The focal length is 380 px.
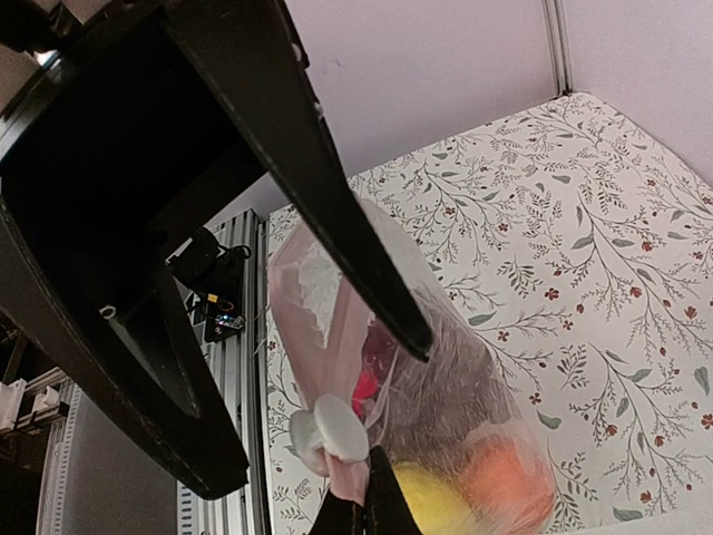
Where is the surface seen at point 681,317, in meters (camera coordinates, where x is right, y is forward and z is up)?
(0.359, 0.313, -0.057)

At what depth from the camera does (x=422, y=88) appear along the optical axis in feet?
2.15

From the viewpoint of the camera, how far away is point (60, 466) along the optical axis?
0.52m

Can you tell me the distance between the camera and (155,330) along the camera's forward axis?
0.293ft

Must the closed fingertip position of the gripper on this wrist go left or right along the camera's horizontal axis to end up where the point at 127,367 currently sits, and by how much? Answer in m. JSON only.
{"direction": "left", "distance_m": 0.044}

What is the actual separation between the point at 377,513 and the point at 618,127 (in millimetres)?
710

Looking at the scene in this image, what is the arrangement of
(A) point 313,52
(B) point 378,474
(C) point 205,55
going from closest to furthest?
(C) point 205,55
(B) point 378,474
(A) point 313,52

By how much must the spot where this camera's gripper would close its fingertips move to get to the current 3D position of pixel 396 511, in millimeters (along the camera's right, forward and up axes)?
(6, -31, 5)

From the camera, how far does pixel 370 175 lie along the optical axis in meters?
0.69

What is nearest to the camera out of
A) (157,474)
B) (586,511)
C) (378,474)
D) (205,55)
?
(205,55)

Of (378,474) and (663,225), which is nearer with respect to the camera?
(378,474)

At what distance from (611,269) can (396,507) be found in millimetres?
444

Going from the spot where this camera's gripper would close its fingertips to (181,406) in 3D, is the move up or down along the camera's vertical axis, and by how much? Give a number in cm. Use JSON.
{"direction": "up", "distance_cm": 2.1}

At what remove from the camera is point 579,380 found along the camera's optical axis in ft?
1.09

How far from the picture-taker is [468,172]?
59.7 cm

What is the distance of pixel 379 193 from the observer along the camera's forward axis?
0.65 meters

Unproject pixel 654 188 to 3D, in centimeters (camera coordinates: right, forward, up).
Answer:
(42.9, 42.6, 11.1)

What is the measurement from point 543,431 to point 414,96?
60.0cm

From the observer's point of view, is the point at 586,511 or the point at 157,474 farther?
the point at 157,474

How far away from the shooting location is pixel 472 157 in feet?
2.02

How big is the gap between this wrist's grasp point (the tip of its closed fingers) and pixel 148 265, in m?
0.08

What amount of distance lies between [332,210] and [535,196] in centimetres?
52.6

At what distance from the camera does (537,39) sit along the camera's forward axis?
60.6 centimetres

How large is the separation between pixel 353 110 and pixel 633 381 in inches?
24.29

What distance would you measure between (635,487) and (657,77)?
1.845 feet

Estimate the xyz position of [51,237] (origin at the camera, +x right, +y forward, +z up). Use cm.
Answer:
(-6.3, 6.1, 0.6)

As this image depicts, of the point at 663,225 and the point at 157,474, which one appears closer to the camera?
the point at 663,225
